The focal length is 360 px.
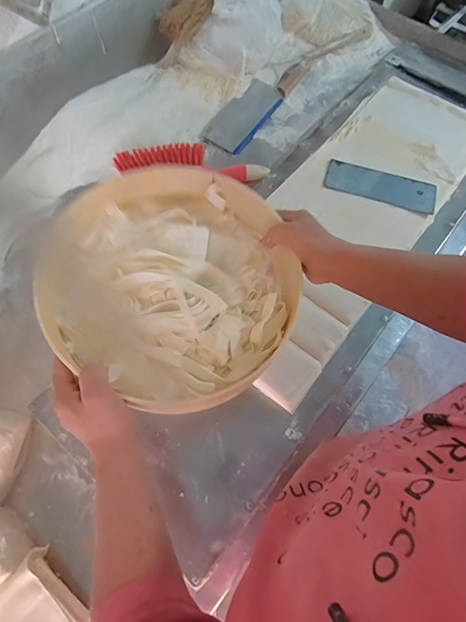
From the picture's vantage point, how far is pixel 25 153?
0.729 metres

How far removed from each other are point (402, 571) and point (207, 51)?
970 mm

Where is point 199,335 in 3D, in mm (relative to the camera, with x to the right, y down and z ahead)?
(-39, 28, 404)

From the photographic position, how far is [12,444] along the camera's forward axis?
0.475m

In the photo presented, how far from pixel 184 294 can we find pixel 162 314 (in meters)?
0.036

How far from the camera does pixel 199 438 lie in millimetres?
537

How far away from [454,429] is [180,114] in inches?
32.48

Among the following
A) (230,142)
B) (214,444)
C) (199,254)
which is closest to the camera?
(199,254)

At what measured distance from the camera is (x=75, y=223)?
462 millimetres

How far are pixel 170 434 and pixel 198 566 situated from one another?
170mm

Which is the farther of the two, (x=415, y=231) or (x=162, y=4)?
(x=162, y=4)

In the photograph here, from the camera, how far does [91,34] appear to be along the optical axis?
0.693 m

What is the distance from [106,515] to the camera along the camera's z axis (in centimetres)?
29.1

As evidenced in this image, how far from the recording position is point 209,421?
546 mm

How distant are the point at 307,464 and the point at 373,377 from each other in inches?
10.70

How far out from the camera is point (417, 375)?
1560 mm

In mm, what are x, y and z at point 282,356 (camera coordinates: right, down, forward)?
(74, 69, 555)

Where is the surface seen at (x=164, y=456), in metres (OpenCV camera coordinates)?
(-0.101, 0.212, 0.521)

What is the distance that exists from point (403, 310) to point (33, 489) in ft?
1.811

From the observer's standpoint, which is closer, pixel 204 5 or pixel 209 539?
pixel 209 539

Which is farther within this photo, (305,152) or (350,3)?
(350,3)

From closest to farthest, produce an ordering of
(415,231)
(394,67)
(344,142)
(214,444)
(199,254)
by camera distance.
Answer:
(199,254)
(214,444)
(415,231)
(344,142)
(394,67)

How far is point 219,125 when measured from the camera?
0.847 m
